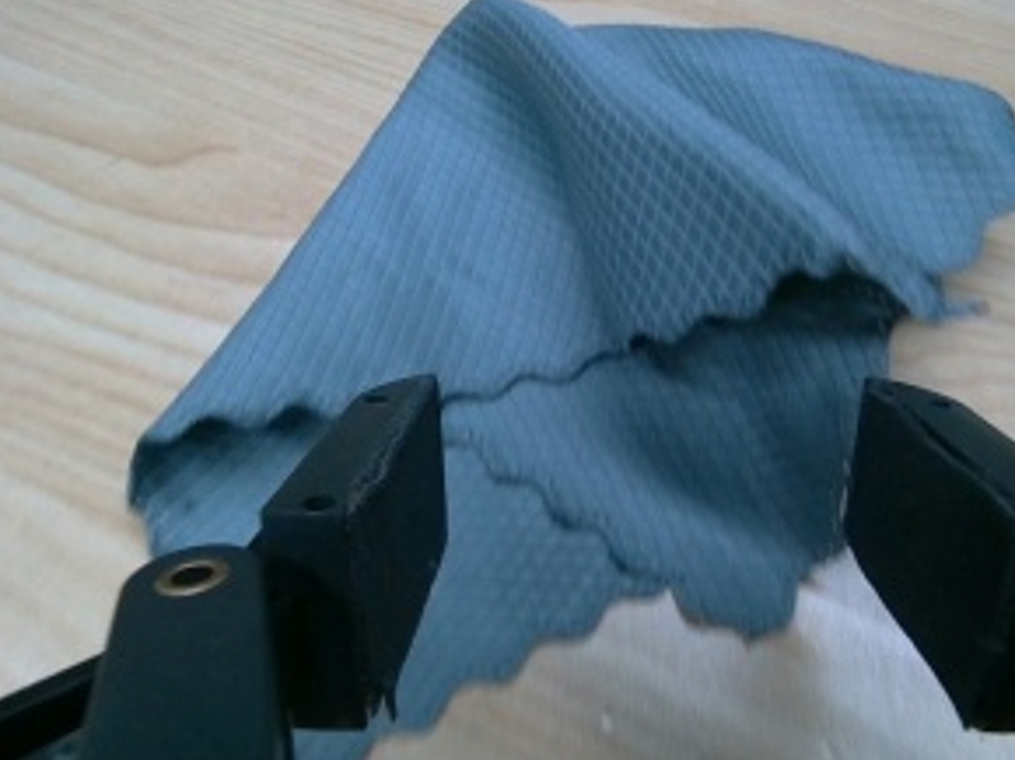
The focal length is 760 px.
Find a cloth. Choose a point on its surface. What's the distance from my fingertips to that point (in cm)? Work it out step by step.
Where the fingertips would meet: at (646, 468), depth ≈ 11.2 cm
Cloth: at (600, 288), depth ≈ 14.7 cm
Ahead = object depth − fingertip depth = 14.7 − 11.2 = 3.5 cm
Right of the fingertips ≈ -0.6 cm
Down from the fingertips ≈ -3.2 cm
Total distance = √(ahead² + right² + down²) = √(3.5² + (-0.6)² + (-3.2)²) = 4.8 cm
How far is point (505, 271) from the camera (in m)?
0.154
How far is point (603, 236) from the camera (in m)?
0.143
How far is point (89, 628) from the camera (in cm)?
12.1
